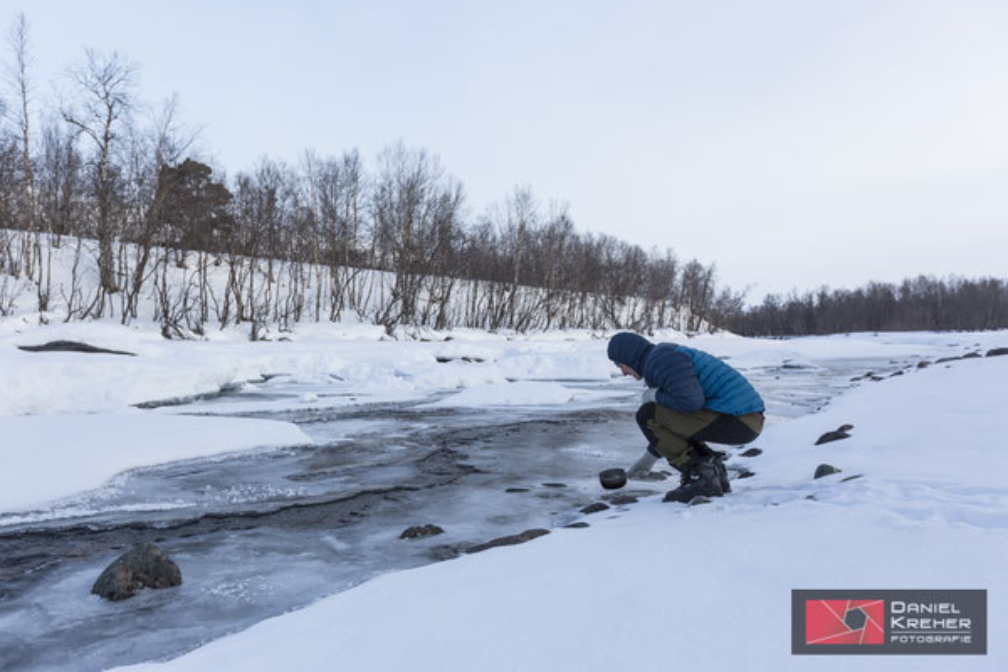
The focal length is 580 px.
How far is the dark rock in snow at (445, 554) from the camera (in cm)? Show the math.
Edges: (428, 555), (461, 550)
True size: about 19.7 cm
Apparent size = sqrt((461 - 428)^2 + (555 - 550)^2) = 33 px
Distance = focal length * true size / apparent size = 580 * 19.7 / 33 = 346.2 cm
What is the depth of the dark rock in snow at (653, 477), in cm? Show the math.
Edges: (629, 478), (671, 475)
True size: about 37.9 cm
Apparent size = sqrt((671 - 629)^2 + (478 - 475)^2) = 42 px
Distance = focal length * true size / apparent size = 580 * 37.9 / 42 = 523.4 cm
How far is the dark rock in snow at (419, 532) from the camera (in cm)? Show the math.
Edges: (398, 536), (444, 529)
True size: about 30.1 cm
Apparent size = sqrt((444 - 398)^2 + (536 - 529)^2) = 47 px
Distance = focal length * true size / apparent size = 580 * 30.1 / 47 = 371.4 cm
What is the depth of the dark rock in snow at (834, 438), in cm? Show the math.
Edges: (814, 443), (850, 434)
True size: about 33.6 cm
Apparent size = sqrt((850 - 814)^2 + (443 - 434)^2) = 37 px
Distance = focal length * true size / apparent size = 580 * 33.6 / 37 = 526.7 cm
